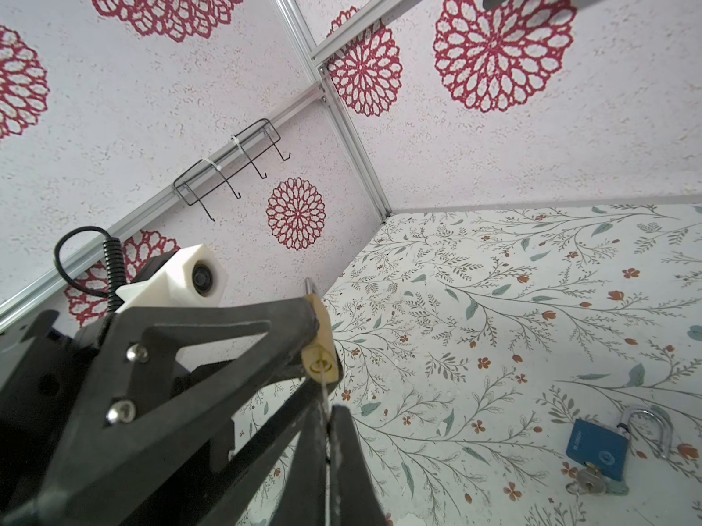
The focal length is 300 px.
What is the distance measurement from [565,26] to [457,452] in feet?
1.81

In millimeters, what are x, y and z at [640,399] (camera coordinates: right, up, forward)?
(280, -124, 313)

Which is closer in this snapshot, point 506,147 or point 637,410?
point 637,410

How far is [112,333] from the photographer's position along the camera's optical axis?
0.10 meters

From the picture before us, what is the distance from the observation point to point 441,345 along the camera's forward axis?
0.46 metres

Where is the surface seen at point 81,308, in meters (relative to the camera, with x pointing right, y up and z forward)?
(-0.473, -0.074, 0.481)

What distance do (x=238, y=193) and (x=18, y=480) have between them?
0.62m

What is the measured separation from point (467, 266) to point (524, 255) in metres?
0.09

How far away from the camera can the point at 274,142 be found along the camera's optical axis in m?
0.65

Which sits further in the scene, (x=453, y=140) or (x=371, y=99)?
(x=371, y=99)

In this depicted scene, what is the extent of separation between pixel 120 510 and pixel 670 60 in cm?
64.8

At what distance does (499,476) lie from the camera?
0.32m

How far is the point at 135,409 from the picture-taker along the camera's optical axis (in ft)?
0.29

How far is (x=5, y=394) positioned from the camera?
7.5 cm

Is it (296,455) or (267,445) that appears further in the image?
(267,445)

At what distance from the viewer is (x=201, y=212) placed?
0.59 metres

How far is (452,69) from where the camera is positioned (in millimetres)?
556
